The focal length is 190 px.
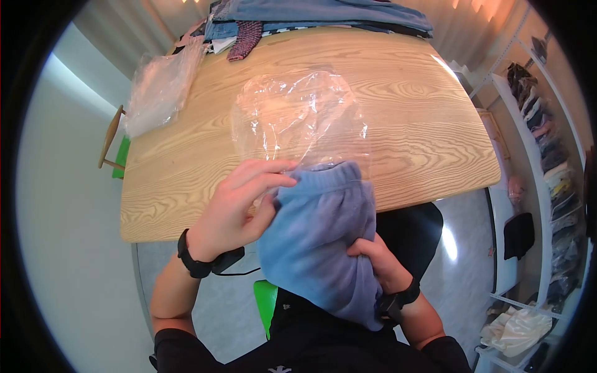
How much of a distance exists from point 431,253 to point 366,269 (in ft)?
0.93

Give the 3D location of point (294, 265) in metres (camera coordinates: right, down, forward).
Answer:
(-0.019, 0.101, 0.257)

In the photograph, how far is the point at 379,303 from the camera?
0.28 metres

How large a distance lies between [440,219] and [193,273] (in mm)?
530

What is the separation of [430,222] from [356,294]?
0.29 m

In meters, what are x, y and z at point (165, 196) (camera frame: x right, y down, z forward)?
(-0.369, 0.007, 0.394)

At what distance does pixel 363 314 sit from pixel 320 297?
0.08 m

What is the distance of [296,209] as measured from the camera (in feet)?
0.85

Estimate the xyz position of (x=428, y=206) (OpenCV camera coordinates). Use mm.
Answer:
(298, 30, 409)

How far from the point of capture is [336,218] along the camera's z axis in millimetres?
248

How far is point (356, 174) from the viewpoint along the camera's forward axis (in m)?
0.25

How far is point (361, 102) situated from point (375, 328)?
463mm

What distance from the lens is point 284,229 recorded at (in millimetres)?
256

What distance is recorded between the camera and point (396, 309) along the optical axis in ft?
0.93

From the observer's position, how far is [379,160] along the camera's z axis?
36.0cm

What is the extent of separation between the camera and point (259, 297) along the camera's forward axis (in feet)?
2.05

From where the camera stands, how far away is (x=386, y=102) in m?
0.38

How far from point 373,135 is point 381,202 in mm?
141
